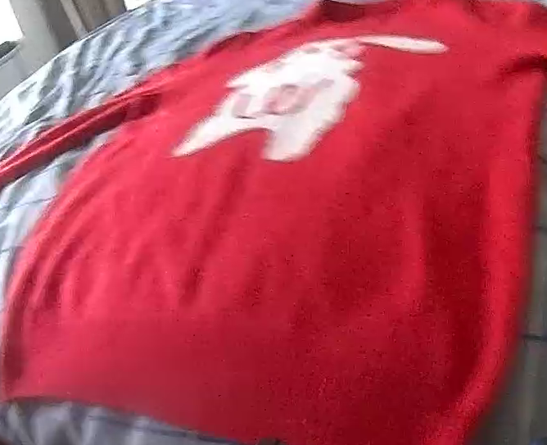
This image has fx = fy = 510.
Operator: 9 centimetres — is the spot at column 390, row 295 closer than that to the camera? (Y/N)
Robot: N
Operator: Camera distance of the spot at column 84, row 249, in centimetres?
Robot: 31.4 centimetres
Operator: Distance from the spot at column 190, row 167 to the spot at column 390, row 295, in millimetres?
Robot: 173 millimetres
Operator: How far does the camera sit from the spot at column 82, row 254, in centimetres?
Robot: 31.2 centimetres
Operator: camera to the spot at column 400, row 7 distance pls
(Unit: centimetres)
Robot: 49.7 centimetres
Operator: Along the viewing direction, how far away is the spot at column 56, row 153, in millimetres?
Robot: 491 millimetres
